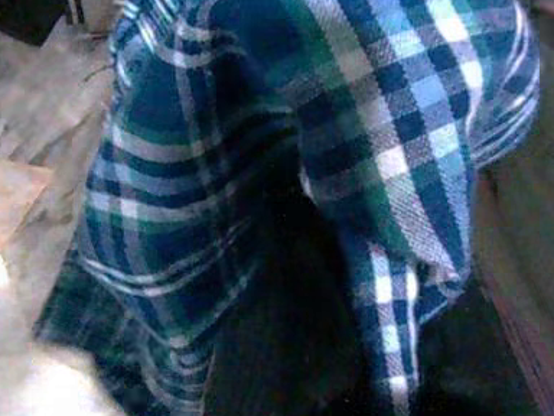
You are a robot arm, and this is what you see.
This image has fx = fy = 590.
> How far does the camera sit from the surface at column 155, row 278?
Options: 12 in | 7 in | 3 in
3 in
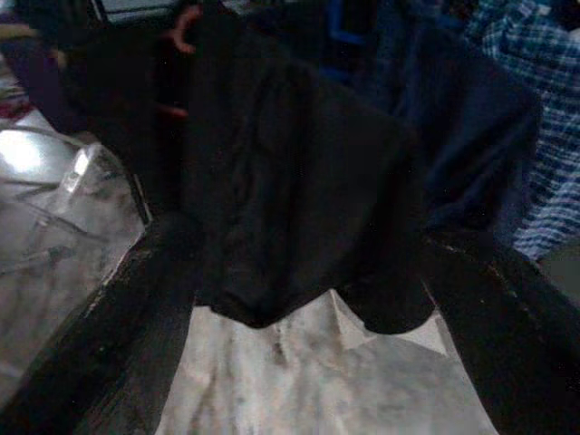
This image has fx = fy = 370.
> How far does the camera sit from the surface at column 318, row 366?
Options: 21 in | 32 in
32 in
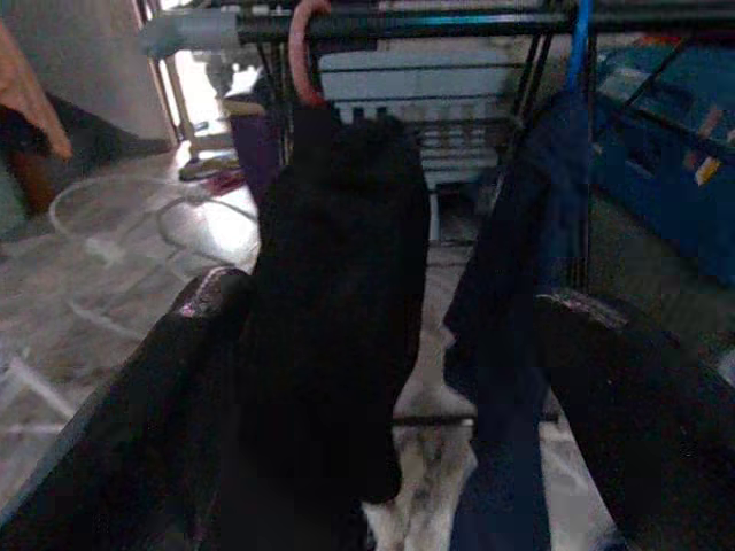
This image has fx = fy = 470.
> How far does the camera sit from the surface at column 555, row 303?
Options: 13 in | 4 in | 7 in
4 in
